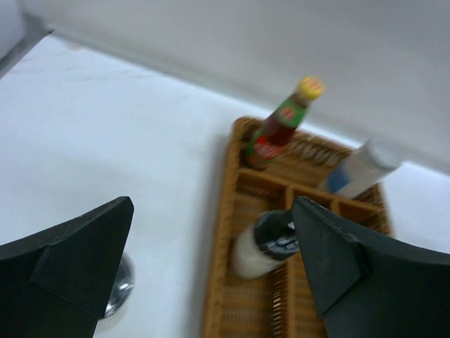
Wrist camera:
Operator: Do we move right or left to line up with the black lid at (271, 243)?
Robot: Looks like right.
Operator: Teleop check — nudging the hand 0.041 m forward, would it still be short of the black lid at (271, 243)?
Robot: yes
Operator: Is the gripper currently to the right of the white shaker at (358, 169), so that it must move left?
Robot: no
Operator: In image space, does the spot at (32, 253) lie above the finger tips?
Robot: No.
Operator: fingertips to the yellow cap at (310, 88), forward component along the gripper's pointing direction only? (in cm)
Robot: Around 23.1 cm forward.
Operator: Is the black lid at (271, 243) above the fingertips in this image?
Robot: No.
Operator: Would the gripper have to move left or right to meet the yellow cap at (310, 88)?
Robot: From what I can see, right.
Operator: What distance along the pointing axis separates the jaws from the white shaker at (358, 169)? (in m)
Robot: It's 0.187 m.
